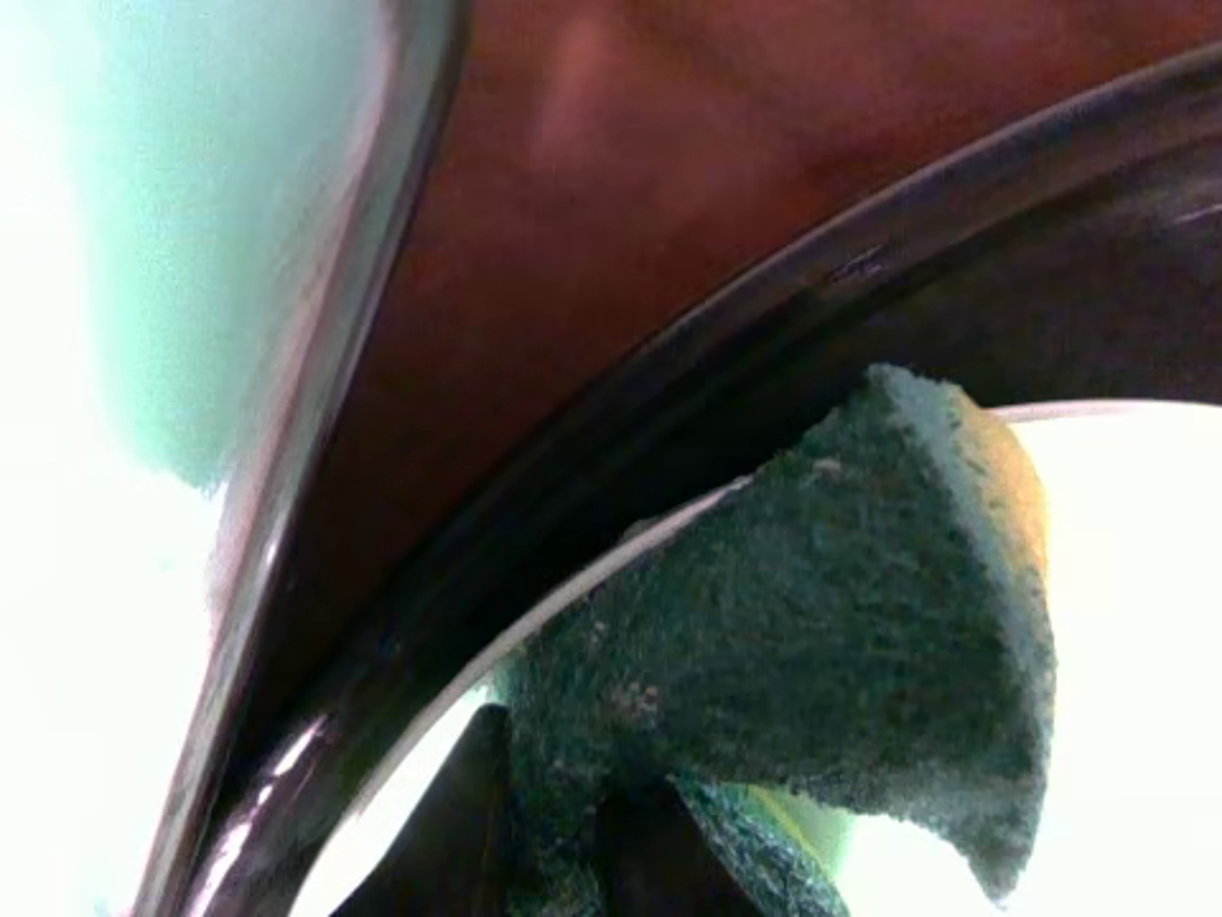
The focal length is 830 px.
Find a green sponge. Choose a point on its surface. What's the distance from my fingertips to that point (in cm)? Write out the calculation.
Where the fingertips would meet: at (539, 753), depth ≈ 9.5 cm
Green sponge: at (810, 658), depth ≈ 8.3 cm
Forward = object depth - fingertip depth = 8.3 - 9.5 = -1.2 cm
Right of the fingertips ≈ 2.7 cm
Down from the fingertips ≈ -1.4 cm
Distance = √(forward² + right² + down²) = √((-1.2)² + 2.7² + (-1.4)²) = 3.3 cm
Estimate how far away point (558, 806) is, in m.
0.08
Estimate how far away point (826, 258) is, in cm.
9.0
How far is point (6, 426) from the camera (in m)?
0.09
